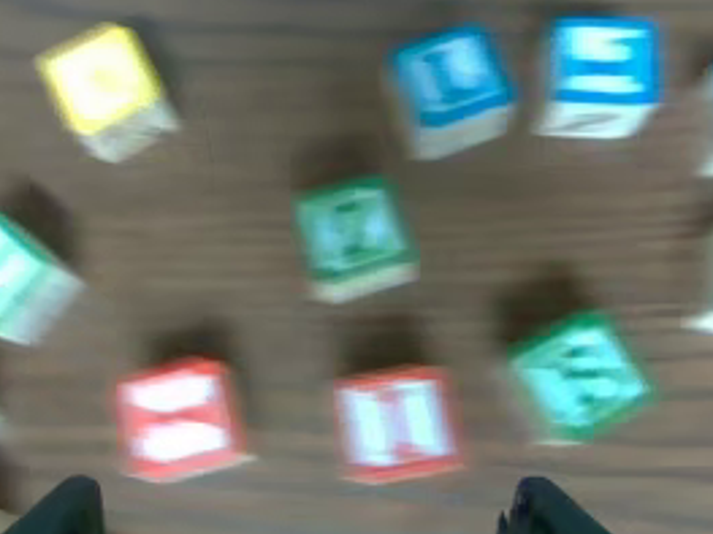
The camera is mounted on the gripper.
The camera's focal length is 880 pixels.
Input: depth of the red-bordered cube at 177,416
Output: 262 mm
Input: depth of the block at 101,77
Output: 292 mm
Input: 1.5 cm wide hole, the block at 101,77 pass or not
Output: No
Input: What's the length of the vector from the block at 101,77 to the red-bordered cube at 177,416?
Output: 114 mm
